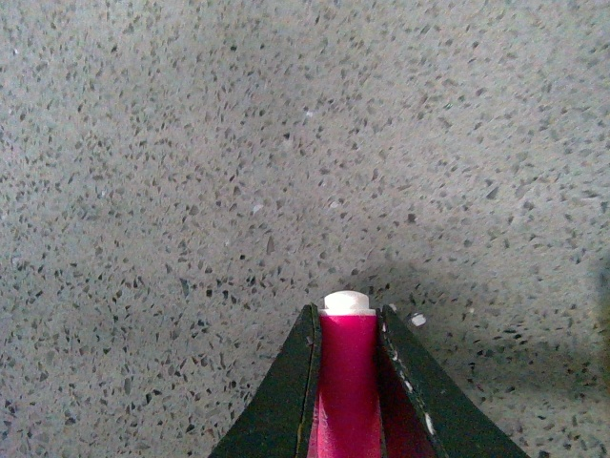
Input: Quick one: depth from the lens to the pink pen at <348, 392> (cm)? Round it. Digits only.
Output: 9
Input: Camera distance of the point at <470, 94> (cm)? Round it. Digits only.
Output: 12
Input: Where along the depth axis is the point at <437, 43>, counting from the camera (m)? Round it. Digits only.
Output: 0.12
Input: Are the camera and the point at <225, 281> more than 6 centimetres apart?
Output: yes
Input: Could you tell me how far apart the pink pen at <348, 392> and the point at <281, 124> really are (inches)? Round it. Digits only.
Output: 3
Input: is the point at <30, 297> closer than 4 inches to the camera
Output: no
